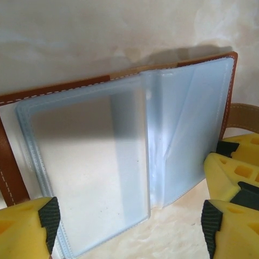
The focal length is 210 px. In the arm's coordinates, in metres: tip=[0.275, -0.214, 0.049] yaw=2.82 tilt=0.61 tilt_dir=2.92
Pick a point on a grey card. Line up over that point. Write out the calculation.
Grey card: pixel (95, 173)
Where the gripper would land: (96, 172)
Gap right in the picture ≈ 0.000 m
Gap up in the picture ≈ 0.000 m
Picture right, in the arm's axes = (cos(yaw), sin(yaw)) = (cos(2.82), sin(2.82)) = (-0.949, 0.316)
Picture up, in the arm's axes = (-sin(yaw), cos(yaw)) = (-0.316, -0.949)
Move = gap right · picture right + gap up · picture up = 0.000 · (-0.949, 0.316) + 0.000 · (-0.316, -0.949) = (0.000, 0.000) m
Goal = tip + move = (0.275, -0.214) + (0.000, 0.000) = (0.275, -0.214) m
Length of the move = √(0.000² + 0.000²) = 0.000 m
Already lined up (within 0.02 m)? 0.000 < 0.02, so yes
